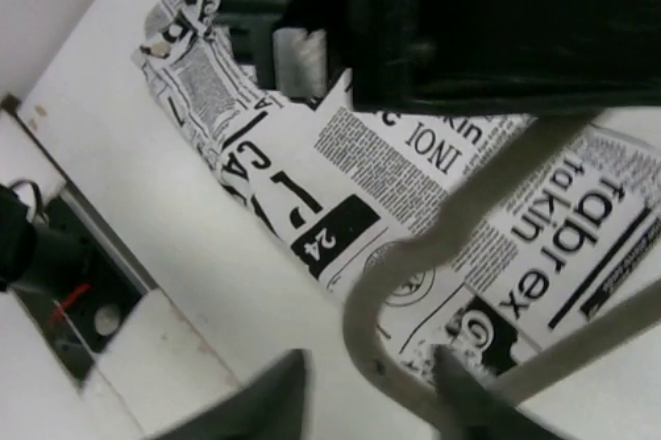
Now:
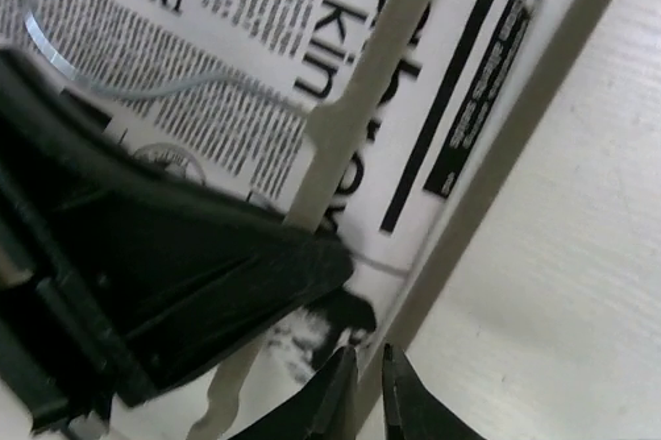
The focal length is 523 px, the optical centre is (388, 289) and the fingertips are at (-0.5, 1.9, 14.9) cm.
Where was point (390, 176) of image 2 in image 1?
[562, 295]
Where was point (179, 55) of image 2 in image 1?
[437, 195]
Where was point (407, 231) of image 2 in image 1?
[561, 332]
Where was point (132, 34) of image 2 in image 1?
[408, 176]
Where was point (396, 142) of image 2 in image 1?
[572, 277]
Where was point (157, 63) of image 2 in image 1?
[420, 195]
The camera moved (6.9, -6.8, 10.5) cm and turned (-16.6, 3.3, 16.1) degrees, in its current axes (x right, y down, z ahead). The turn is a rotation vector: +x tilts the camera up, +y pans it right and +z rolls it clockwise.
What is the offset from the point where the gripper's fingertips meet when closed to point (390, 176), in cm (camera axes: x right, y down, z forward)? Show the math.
In image 1: (562, 295)
Lens distortion: small
With the camera's turn undone = (562, 295) rotated by (16.6, -3.3, -16.1) degrees = (510, 96)
Parallax in x = 510 - 390 = 120 px
Pixels from centre = 510 - 388 = 122 px
Depth = (focal length · move right - pixels from centre · move ahead) / parallax = (523 · 6.9 - 122 · 10.5) / 120 = (3608.7 - 1281) / 120 = 2327.7 / 120 = 19.4 cm
Right of the camera = (x - centre x) · depth / focal length = (390 - 388) · 19.4 / 523 = 0.1 cm
Down from the camera = (y - centre y) · depth / focal length = (176 - 289) · 19.4 / 523 = -4.2 cm
From the fingertips = (right, down, depth) - fingertips = (0.1, -4.2, 19.4) - (-0.5, 1.9, 14.9) = (0.6, -6.1, 4.5) cm
Between the fingers? no
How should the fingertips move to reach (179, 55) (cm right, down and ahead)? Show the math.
In image 1: (437, 195)
Lens distortion: small
With the camera's turn undone = (437, 195) rotated by (16.6, -3.3, -16.1) degrees = (357, 20)
Parallax in x = 357 - 179 = 178 px
Pixels from centre = 357 - 388 = -31 px
Depth = (focal length · move right - pixels from centre · move ahead) / parallax = (523 · 6.9 - (-31) · 10.5) / 178 = (3608.7 - (-325.5)) / 178 = 3934.2 / 178 = 22.1 cm
Right of the camera = (x - centre x) · depth / focal length = (179 - 388) · 22.1 / 523 = -8.8 cm
Down from the camera = (y - centre y) · depth / focal length = (55 - 289) · 22.1 / 523 = -9.9 cm
From the fingertips = (right, down, depth) - fingertips = (-8.8, -9.9, 22.1) - (-0.5, 1.9, 14.9) = (-8.3, -11.8, 7.2) cm
Between the fingers? no
